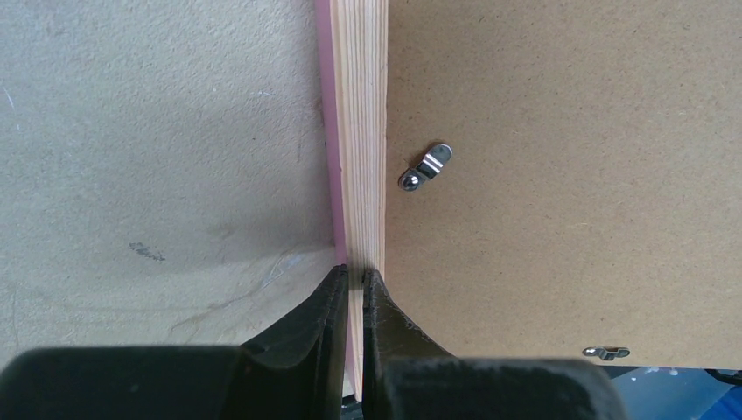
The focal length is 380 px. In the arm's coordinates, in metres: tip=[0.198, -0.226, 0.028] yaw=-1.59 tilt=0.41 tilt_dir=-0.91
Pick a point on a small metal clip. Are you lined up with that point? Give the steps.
Small metal clip: at (423, 172)
Where the gripper would land: (346, 250)
Error right in the image ≈ 0.027 m
Error up in the image ≈ 0.041 m
Image right, in the arm's axes = (cos(yaw), sin(yaw)) = (cos(-1.59), sin(-1.59)) = (-0.019, -1.000)
Image up, in the arm's axes = (-sin(yaw), cos(yaw)) = (1.000, -0.019)
Move = error right · image right + error up · image up = 0.027 · (-0.019, -1.000) + 0.041 · (1.000, -0.019) = (0.040, -0.028) m
Goal = tip + move = (0.198, -0.226) + (0.040, -0.028) = (0.238, -0.254) m
Distance to move = √(0.040² + (-0.028)²) = 0.049 m
Lined up (within 0.02 m)? 0.049 ≥ 0.02, so no
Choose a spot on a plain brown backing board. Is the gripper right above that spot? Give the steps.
Plain brown backing board: at (563, 245)
Where the gripper would land: (346, 250)
Error right in the image ≈ 0.095 m
Error up in the image ≈ -0.002 m
Image right, in the arm's axes = (cos(yaw), sin(yaw)) = (cos(-1.59), sin(-1.59)) = (-0.019, -1.000)
Image up, in the arm's axes = (-sin(yaw), cos(yaw)) = (1.000, -0.019)
Move = error right · image right + error up · image up = 0.095 · (-0.019, -1.000) + (-0.002) · (1.000, -0.019) = (-0.004, -0.095) m
Goal = tip + move = (0.198, -0.226) + (-0.004, -0.095) = (0.194, -0.321) m
Distance to move = √((-0.004)² + (-0.095)²) = 0.095 m
Lined up (within 0.02 m)? 0.095 ≥ 0.02, so no
